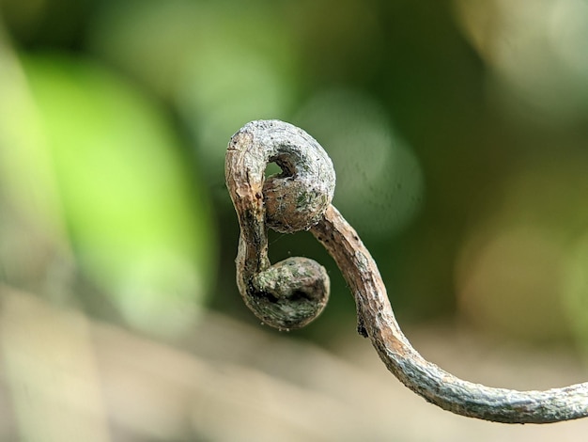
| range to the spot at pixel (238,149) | 15.3 cm |
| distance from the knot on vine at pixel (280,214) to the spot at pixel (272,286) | 1.2 cm |
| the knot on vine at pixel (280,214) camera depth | 16.0 cm |
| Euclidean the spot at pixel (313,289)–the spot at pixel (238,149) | 2.9 cm |
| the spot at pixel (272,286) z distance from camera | 16.6 cm |
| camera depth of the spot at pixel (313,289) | 17.1 cm |
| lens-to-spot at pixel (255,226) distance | 15.6 cm |
